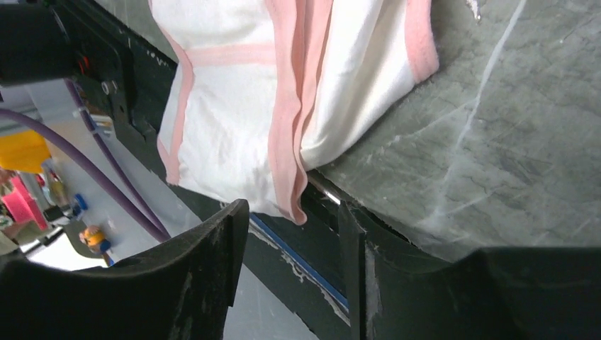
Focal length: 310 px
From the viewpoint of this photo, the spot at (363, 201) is 14.5 centimeters away.
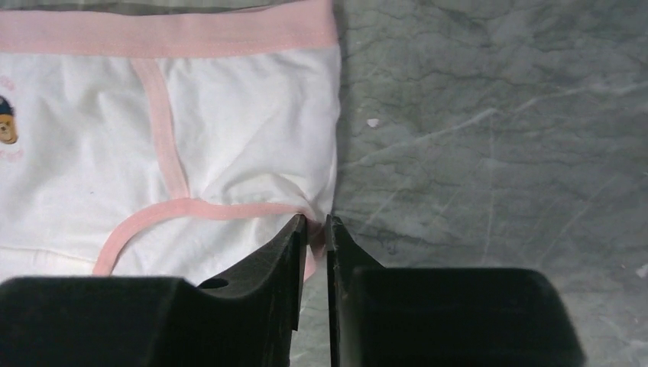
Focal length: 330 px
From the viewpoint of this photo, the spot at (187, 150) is 14.6 centimeters away.
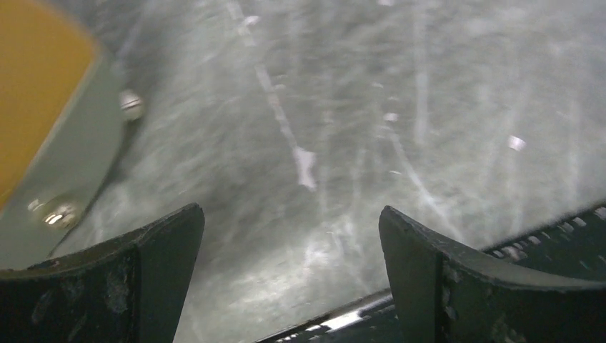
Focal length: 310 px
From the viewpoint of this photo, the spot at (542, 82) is 25.2 centimeters away.
